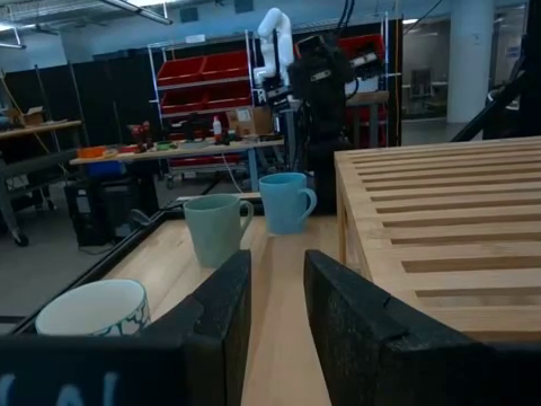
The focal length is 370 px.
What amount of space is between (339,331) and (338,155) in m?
0.395

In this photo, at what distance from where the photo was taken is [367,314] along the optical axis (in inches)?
2.69

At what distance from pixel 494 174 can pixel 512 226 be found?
120mm

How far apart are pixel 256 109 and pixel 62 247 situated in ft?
6.843

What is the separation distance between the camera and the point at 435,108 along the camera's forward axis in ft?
16.264

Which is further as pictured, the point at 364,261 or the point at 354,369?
the point at 364,261

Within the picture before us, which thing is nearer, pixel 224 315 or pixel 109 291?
pixel 224 315

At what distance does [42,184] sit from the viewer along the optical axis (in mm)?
3559

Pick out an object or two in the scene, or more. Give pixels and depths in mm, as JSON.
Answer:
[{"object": "green mug", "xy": [214, 229], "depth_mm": 546}]

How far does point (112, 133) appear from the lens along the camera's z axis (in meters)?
4.147

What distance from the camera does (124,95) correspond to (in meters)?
4.143

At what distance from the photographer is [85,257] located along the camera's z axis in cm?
287.0

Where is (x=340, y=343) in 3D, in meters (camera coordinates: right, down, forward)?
(0.015, 0.030, 0.078)

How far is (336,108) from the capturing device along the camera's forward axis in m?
0.623

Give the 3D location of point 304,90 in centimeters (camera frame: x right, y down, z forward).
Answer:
(5.2, -17.4, 57.1)

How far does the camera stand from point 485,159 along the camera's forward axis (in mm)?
370

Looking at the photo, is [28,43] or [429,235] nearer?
[429,235]

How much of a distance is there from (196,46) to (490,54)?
11.893 feet
